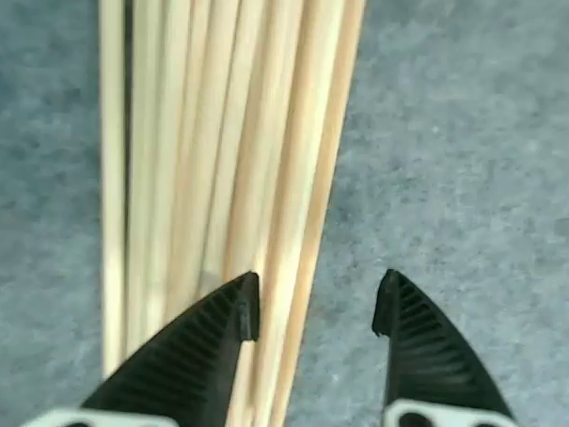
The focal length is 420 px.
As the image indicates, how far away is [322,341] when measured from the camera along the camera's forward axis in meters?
0.152

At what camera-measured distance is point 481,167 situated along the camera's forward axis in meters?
0.140

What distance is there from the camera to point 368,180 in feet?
0.453

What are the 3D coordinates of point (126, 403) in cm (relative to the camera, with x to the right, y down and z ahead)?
(-3.0, 3.6, 8.1)

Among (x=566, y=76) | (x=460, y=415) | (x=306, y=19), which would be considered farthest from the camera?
(x=566, y=76)

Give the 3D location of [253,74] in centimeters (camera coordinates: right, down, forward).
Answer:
(-0.9, -3.9, 11.9)

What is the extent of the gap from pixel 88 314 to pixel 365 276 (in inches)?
3.67

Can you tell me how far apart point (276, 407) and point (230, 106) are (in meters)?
0.100

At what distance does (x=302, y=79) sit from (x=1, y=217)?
0.100 meters

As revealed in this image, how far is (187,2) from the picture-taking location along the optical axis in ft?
0.363

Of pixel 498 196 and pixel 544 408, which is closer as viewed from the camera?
pixel 498 196

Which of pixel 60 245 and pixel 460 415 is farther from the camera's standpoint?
pixel 60 245

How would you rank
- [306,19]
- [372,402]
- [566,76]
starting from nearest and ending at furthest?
1. [306,19]
2. [566,76]
3. [372,402]

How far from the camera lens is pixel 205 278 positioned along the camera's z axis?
5.33 inches

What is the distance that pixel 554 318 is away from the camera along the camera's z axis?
0.157m

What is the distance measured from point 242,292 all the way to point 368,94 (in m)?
0.071

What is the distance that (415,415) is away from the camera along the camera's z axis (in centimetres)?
7.4

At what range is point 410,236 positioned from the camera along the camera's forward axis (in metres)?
0.144

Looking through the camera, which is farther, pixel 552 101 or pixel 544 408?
pixel 544 408

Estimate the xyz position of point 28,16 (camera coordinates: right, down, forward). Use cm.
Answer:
(-7.1, -5.5, 11.9)

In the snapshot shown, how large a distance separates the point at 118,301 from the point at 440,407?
4.00 inches

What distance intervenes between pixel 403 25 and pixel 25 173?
122mm

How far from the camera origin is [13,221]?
13.2 centimetres
